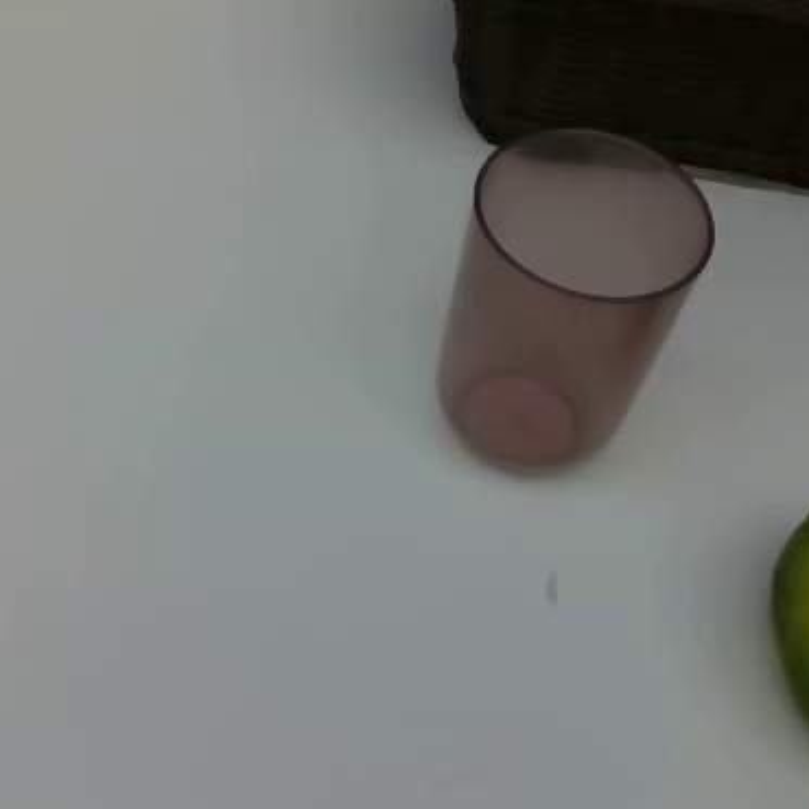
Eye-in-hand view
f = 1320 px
Before I go further, how long is the mauve cup? -> About 10.8cm.
Set the gripper width for the mauve cup: how wide is it? -> About 6.4cm.
What's the z-distance of the mauve cup from the camera? -> About 40.6cm.
